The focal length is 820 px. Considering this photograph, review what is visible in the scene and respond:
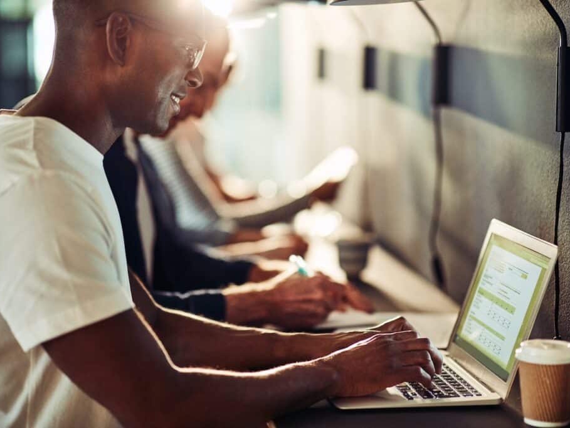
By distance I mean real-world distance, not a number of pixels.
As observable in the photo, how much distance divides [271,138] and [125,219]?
475 cm

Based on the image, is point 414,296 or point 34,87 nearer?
point 414,296

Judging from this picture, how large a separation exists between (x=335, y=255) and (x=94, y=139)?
5.26ft

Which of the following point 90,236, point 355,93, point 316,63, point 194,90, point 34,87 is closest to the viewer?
point 90,236

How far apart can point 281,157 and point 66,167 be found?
15.6ft

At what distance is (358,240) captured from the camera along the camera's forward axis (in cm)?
232

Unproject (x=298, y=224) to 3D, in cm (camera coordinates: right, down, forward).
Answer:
(5, 4, 316)

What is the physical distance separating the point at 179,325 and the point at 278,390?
405 mm

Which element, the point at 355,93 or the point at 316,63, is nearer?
the point at 355,93

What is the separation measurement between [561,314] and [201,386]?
66cm

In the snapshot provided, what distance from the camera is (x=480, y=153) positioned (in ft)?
5.81

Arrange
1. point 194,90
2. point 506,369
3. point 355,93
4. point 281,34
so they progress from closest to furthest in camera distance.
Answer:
point 506,369, point 194,90, point 355,93, point 281,34

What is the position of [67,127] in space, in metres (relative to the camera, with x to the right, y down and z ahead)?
(-0.27, -0.11, 1.03)

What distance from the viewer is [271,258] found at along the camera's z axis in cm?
250

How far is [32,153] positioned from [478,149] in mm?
1094

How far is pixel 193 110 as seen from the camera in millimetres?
2313

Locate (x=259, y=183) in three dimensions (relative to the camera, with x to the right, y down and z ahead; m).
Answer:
(-0.18, -0.21, 5.64)

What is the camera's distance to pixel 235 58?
261 centimetres

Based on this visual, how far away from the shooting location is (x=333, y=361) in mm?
1161

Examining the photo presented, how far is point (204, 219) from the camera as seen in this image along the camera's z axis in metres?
2.96

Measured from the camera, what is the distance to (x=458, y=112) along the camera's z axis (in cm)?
191

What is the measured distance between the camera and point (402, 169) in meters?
2.50

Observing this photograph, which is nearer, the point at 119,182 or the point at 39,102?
the point at 39,102
